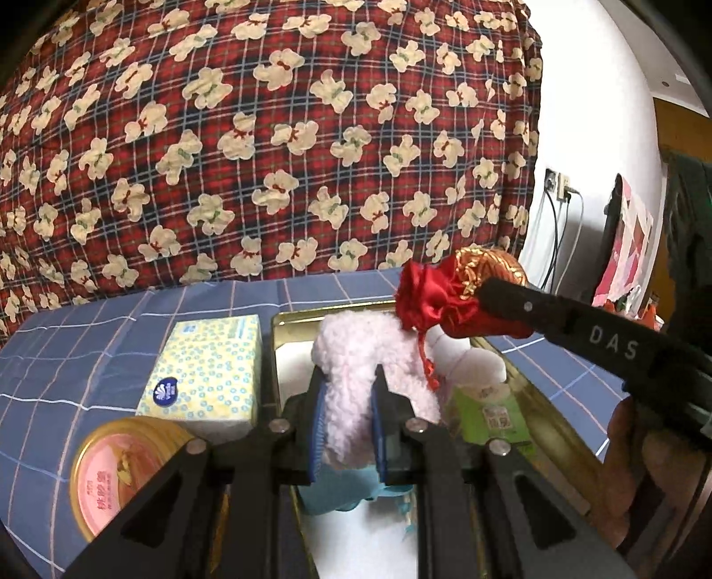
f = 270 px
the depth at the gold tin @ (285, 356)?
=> 10.5 in
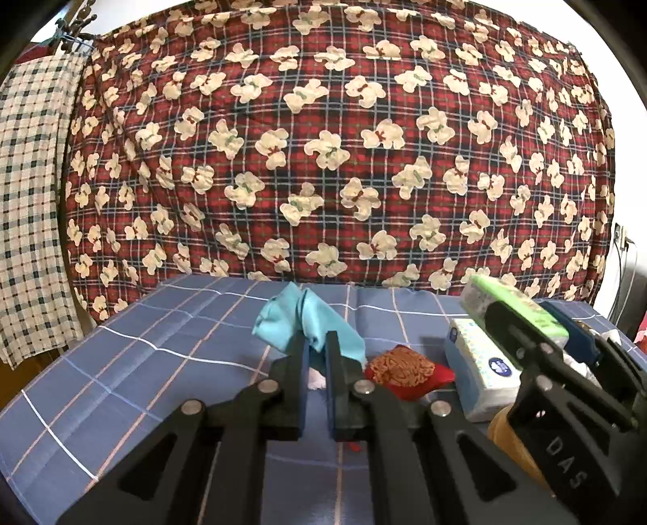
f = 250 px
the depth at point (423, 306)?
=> 16.2 in
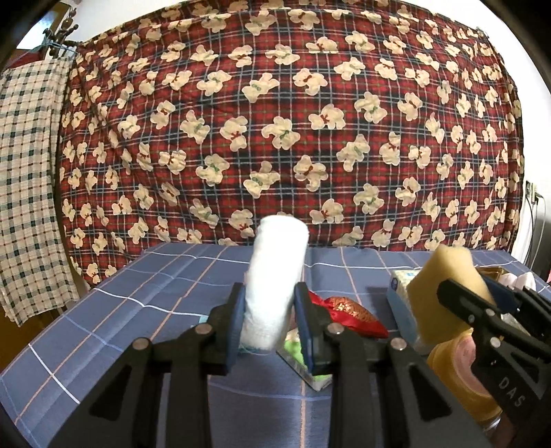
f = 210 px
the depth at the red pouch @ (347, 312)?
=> 7.8 in
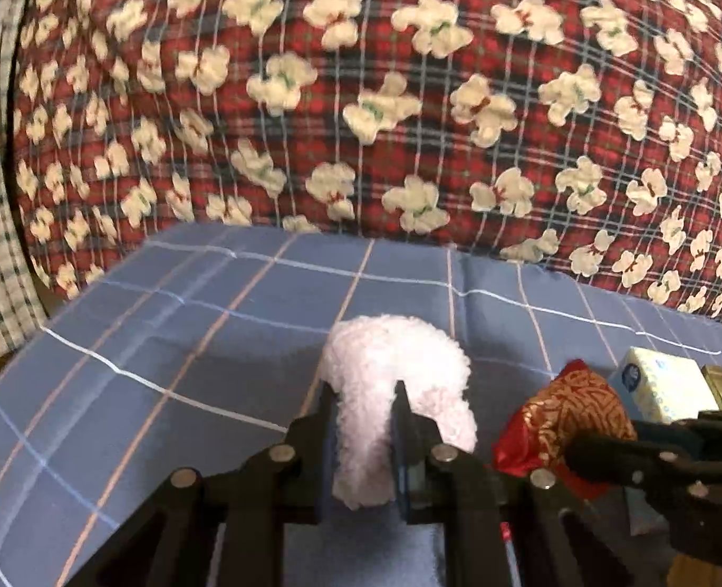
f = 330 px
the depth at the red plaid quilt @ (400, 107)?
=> 11.1 in
